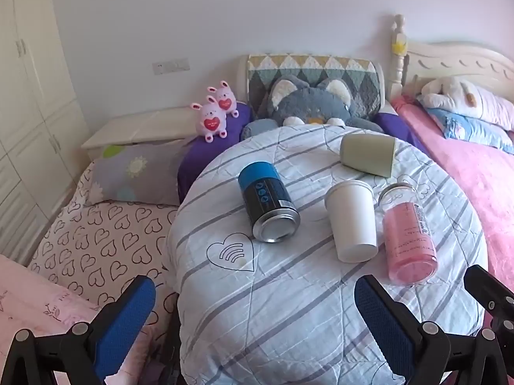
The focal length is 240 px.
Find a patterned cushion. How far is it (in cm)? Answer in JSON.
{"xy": [313, 68], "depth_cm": 102.1}
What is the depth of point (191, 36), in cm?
112.3
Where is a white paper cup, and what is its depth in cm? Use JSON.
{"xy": [351, 222], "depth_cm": 28.2}
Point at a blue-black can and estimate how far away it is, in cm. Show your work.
Location: (268, 201)
Edge pixels: (245, 207), (289, 195)
Size in the image = sqrt((289 - 245)**2 + (207 - 195)**2) = 46 px
Physical size ~ 6.1 cm
Depth = focal length * physical size / size in the image = 240 * 6.1 / 46 = 31.8 cm
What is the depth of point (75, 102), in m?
1.453
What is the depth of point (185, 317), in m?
0.310
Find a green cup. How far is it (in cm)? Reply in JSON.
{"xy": [368, 154], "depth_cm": 39.6}
